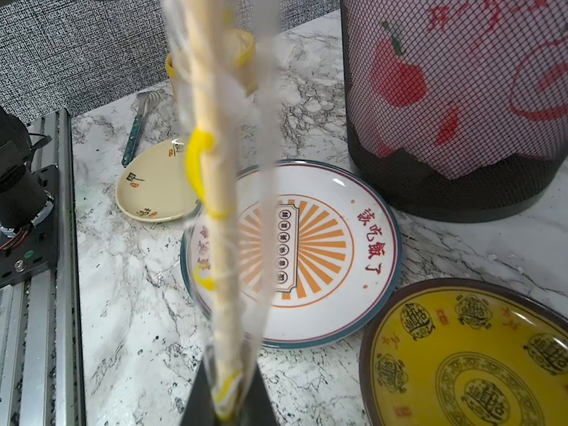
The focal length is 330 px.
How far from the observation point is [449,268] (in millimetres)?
313

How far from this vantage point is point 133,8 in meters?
0.589

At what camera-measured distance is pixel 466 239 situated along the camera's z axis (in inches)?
12.97

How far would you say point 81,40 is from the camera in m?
0.570

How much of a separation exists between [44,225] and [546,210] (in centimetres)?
54.3

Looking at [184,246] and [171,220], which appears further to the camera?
[171,220]

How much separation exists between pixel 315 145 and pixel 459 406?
290 mm

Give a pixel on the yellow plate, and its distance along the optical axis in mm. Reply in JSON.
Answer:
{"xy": [503, 381], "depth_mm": 252}

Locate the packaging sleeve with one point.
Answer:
(262, 96)

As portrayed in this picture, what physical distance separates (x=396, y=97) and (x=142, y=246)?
0.960 feet

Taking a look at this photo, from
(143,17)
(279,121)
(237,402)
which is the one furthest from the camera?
(143,17)

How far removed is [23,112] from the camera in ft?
1.922

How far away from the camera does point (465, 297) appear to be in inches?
11.11

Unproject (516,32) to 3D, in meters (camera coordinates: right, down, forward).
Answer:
(0.139, -0.104, 0.217)

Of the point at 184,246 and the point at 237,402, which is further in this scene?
the point at 184,246

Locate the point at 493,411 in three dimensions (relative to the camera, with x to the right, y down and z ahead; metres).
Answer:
(0.126, 0.113, 0.243)

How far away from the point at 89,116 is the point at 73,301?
41.2 centimetres

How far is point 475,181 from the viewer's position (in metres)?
0.313

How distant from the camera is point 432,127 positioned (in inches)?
11.02
